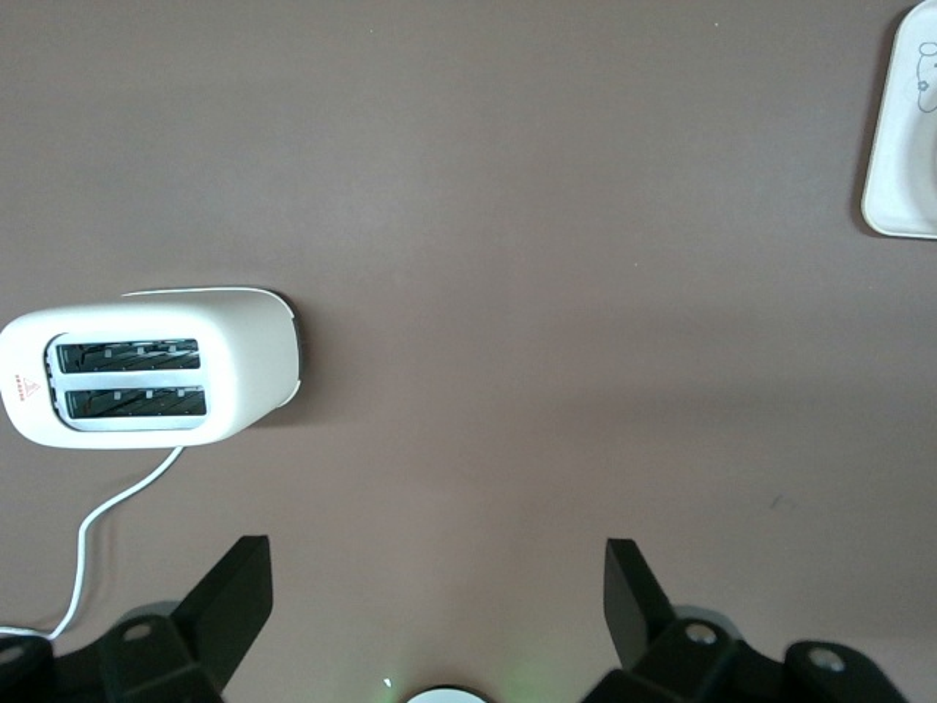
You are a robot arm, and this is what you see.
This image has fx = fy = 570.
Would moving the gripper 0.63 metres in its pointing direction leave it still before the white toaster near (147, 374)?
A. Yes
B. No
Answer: B
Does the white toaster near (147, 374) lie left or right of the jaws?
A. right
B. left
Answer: B
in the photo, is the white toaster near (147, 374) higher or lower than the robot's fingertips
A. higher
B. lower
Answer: A
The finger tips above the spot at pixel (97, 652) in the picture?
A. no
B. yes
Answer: B
